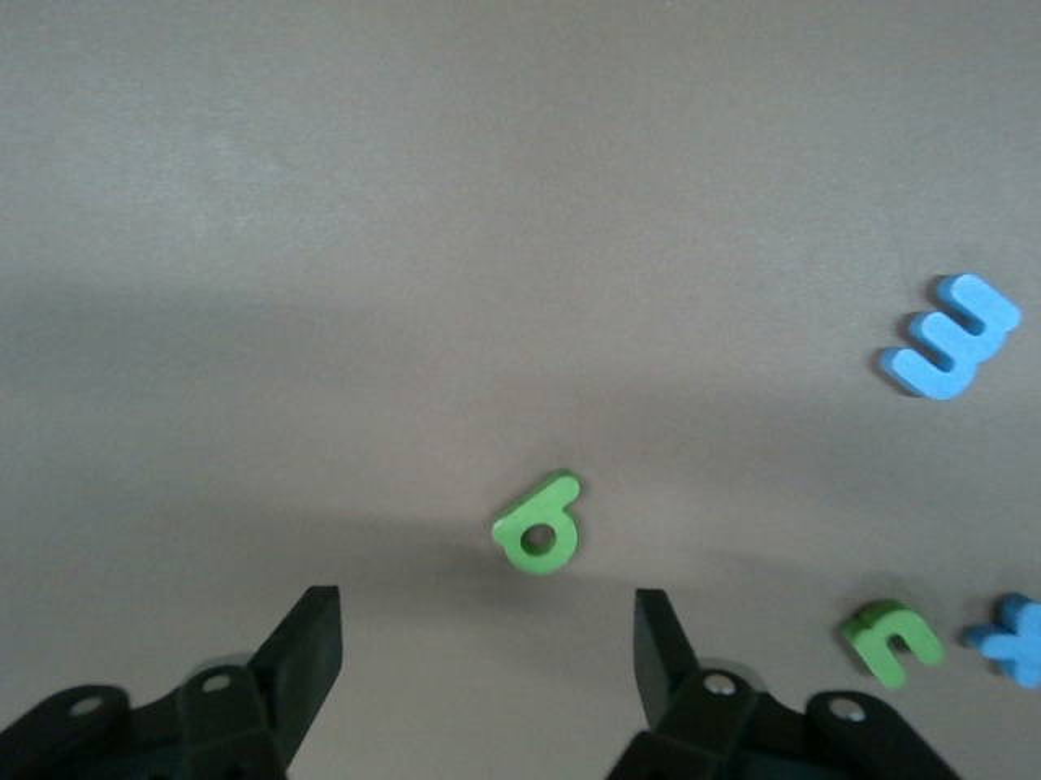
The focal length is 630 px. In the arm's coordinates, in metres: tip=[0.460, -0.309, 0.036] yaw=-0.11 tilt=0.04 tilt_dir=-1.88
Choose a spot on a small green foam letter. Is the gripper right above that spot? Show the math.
Small green foam letter: pixel (544, 507)
Where the gripper would land: (495, 566)
Offset right in the image ≈ 0.016 m
Offset up in the image ≈ 0.023 m
Image right, in the arm's axes = (cos(yaw), sin(yaw)) = (cos(-0.11), sin(-0.11)) = (0.994, -0.110)
Image up, in the arm's axes = (-sin(yaw), cos(yaw)) = (0.110, 0.994)
Move = offset right * image right + offset up * image up = 0.016 * (0.994, -0.110) + 0.023 * (0.110, 0.994) = (0.018, 0.021) m
Target = tip + move = (0.460, -0.309) + (0.018, 0.021) = (0.478, -0.288) m
Length of the move = sqrt(0.018^2 + 0.021^2) = 0.028 m
Lined up (within 0.02 m)? 0.028 >= 0.02, so no
